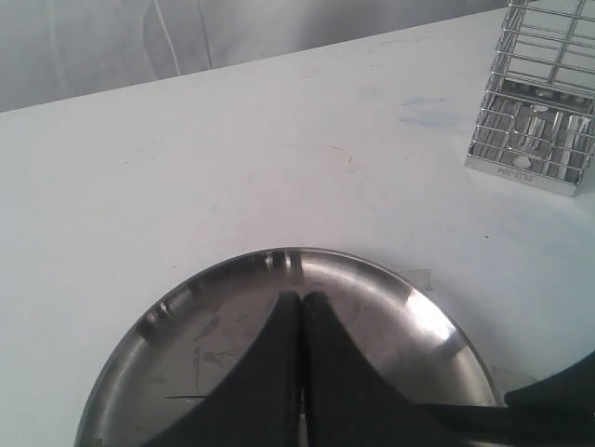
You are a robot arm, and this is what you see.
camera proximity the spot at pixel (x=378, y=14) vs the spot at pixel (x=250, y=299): the spot at pixel (x=250, y=299)
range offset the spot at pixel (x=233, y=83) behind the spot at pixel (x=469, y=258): 217 millimeters
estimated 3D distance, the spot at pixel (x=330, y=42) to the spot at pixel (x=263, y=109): 237 millimeters
